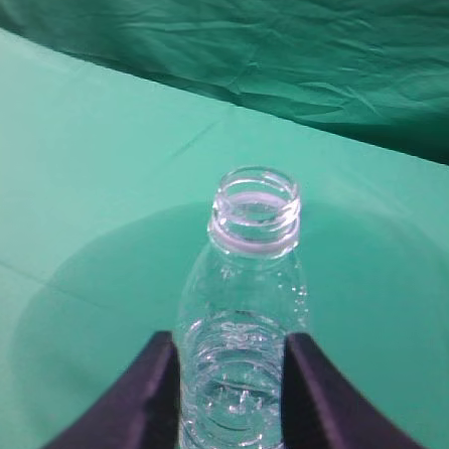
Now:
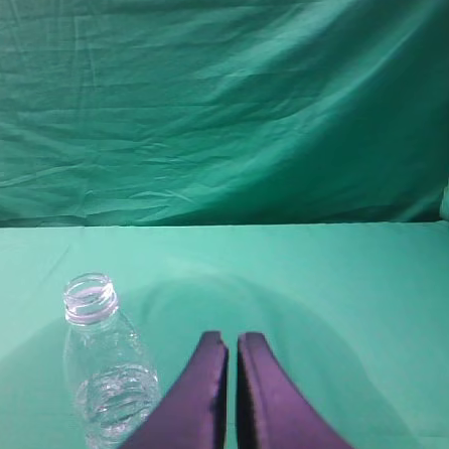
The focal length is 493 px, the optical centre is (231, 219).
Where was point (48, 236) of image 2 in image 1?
[193, 103]
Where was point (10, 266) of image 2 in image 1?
[144, 124]
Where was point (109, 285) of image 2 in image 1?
[295, 203]
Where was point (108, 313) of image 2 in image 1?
[277, 249]
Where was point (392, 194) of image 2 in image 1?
out of view
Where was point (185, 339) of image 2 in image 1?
[330, 290]
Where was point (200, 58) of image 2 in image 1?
out of view
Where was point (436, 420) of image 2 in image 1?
out of view
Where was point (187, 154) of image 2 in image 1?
[395, 46]
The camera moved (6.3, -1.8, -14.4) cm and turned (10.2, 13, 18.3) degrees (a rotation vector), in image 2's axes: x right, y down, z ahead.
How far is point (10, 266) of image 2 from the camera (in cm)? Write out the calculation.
Match in image 1: (144, 124)
Lens distortion: small
Corrected for the turn = (144, 124) rotated by (-10.2, -13, -18.3) degrees = (12, 261)
Parallax in y = 261 - 266 = -5 px, too small to triangulate
Estimated depth ≈ 68.4 cm
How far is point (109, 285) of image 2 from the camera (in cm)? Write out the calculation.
Match in image 1: (295, 203)
Lens distortion: small
Corrected for the turn = (295, 203) rotated by (-10.2, -13, -18.3) degrees = (190, 288)
Parallax in x = 190 - 109 = 81 px
Pixels from centre = 190 - 231 = -41 px
Depth = (focal length * move right - pixels from centre * move ahead) / parallax = (493 * 6.3 - (-41) * (-14.4)) / 81 = (3105.9 - 590.4) / 81 = 2515.5 / 81 = 31.1 cm
